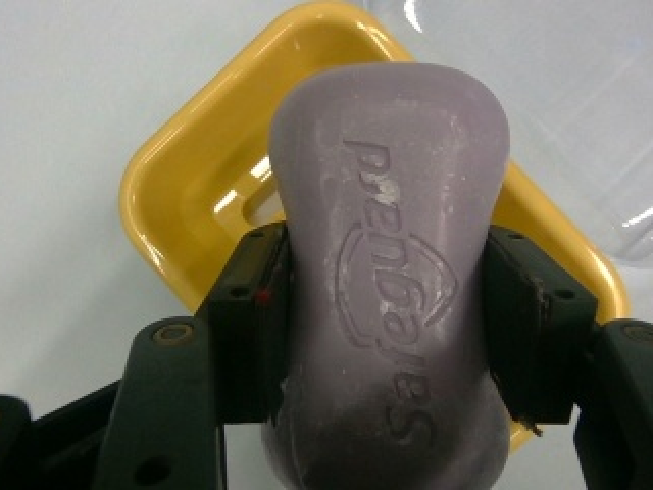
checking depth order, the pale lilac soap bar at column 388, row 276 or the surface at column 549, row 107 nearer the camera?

It looks like the pale lilac soap bar at column 388, row 276 is nearer.

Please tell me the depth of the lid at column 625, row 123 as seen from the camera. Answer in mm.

I'd say 142 millimetres.

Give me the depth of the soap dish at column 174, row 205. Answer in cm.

The soap dish at column 174, row 205 sits about 13.8 centimetres away.

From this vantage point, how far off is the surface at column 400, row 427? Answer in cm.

Around 7.6 centimetres.

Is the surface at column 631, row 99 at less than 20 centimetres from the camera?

Yes.

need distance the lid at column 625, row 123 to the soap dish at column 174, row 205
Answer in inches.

approx 5.8 inches

